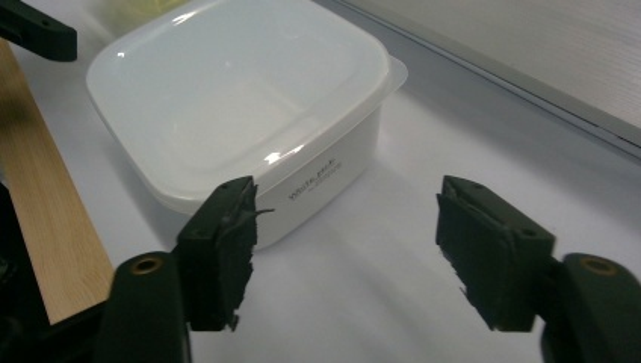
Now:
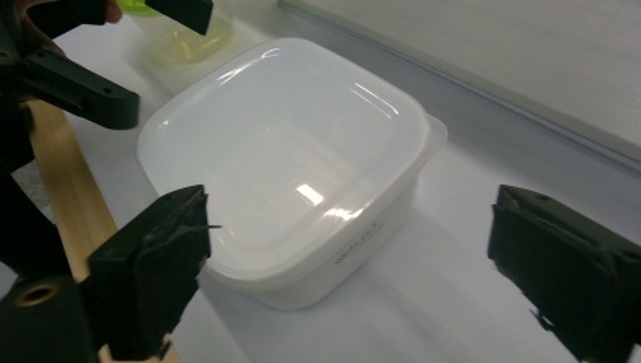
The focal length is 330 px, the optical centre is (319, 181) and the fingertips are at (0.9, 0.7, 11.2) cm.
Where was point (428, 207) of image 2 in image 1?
[390, 160]
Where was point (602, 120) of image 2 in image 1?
[557, 81]
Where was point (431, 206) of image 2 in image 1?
[393, 159]
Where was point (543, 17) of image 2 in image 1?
out of view
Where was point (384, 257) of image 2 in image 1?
[342, 205]
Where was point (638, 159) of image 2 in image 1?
[587, 118]
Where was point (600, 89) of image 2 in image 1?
[558, 54]
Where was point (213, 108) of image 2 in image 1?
[168, 45]
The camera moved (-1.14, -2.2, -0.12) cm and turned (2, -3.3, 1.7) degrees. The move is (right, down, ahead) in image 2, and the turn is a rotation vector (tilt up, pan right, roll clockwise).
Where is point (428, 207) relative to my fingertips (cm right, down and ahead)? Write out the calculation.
Same point in image 1: (390, 160)
Lens distortion: small
Corrected for the turn = (390, 160) rotated by (-2, 3.3, -1.7) degrees = (410, 169)
Disparity in y = 169 - 207 = -38 px
Pixels from centre = 169 - 181 = -12 px
Depth = (focal length * move down - pixels from centre * move ahead) / disparity = (330 * (-2.2) - (-12) * (-0.12)) / (-38) = (-726 - 1.44) / (-38) = -727.44 / (-38) = 19.1 cm
Right of the camera = (x - centre x) * depth / focal length = (428 - 319) * 19.1 / 330 = 6.3 cm
Down from the camera = (y - centre y) * depth / focal length = (207 - 181) * 19.1 / 330 = 1.5 cm
From the fingertips = (right, down, depth) - fingertips = (6.3, 1.5, 19.1) - (0.9, 0.7, 11.2) = (5.4, 0.8, 7.9) cm
Between the fingers? no
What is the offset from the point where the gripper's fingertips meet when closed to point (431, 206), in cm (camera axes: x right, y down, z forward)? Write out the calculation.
Same point in image 1: (393, 159)
Lens distortion: small
Corrected for the turn = (393, 159) rotated by (-2, 3.3, -1.7) degrees = (413, 168)
Disparity in y = 168 - 206 = -38 px
Pixels from centre = 168 - 181 = -13 px
Depth = (focal length * move down - pixels from centre * move ahead) / disparity = (330 * (-2.2) - (-13) * (-0.12)) / (-38) = (-726 - 1.56) / (-38) = -727.56 / (-38) = 19.1 cm
Right of the camera = (x - centre x) * depth / focal length = (431 - 319) * 19.1 / 330 = 6.5 cm
Down from the camera = (y - centre y) * depth / focal length = (206 - 181) * 19.1 / 330 = 1.4 cm
From the fingertips = (right, down, depth) - fingertips = (6.5, 1.4, 19.1) - (0.9, 0.7, 11.2) = (5.6, 0.7, 7.9) cm
Between the fingers? no
